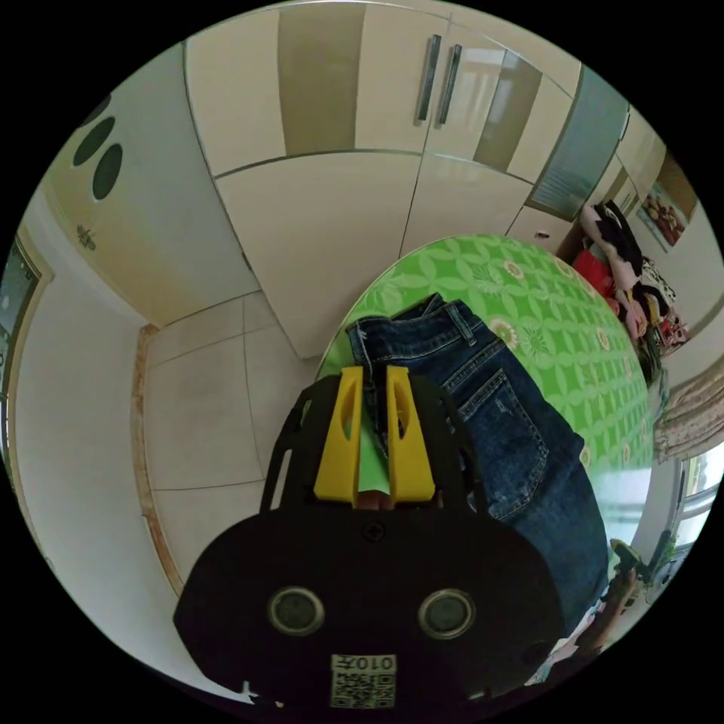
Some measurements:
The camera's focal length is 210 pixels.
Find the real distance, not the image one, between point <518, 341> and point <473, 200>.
Looks like 24.1 inches.
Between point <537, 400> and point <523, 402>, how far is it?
~1.7 inches
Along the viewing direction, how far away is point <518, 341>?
About 15.1 inches.
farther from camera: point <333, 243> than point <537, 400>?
yes
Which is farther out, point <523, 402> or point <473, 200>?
Probably point <473, 200>.
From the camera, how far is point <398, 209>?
Close to 23.0 inches.
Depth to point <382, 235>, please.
Looks like 26.9 inches.
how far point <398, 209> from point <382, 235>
It's about 4.6 inches.
